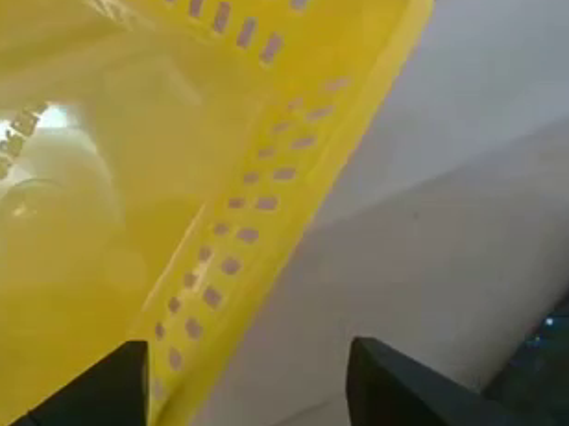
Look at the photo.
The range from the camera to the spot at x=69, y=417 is 6.6 centimetres.
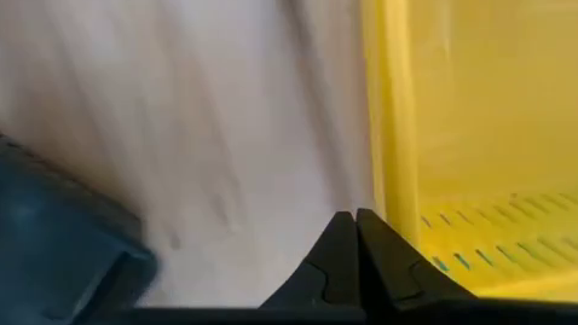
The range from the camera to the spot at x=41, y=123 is 18.3 centimetres.
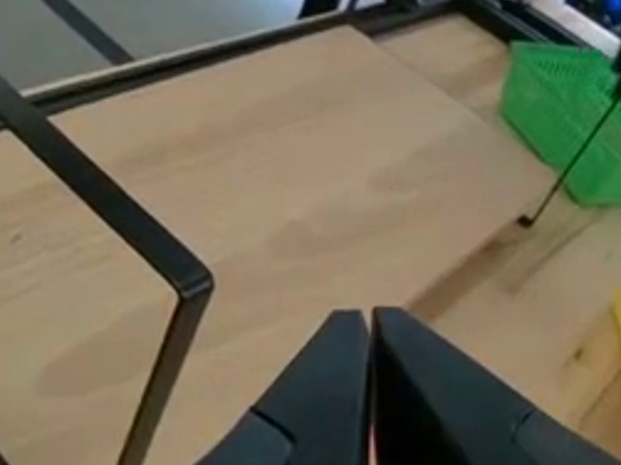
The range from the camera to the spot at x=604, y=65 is 68.9 centimetres.
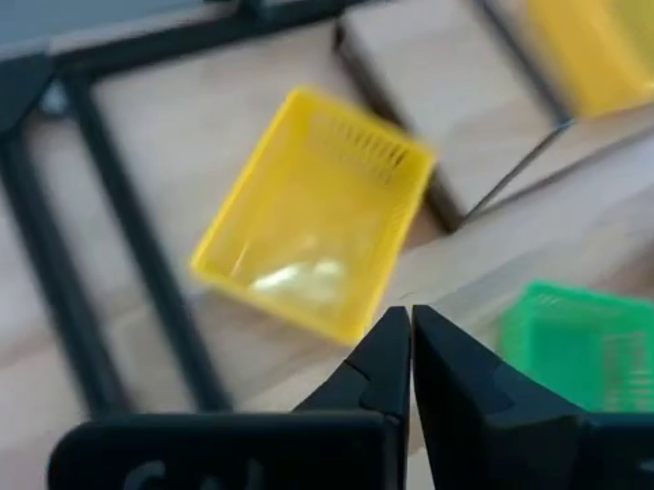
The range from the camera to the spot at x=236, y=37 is 38.1 centimetres.
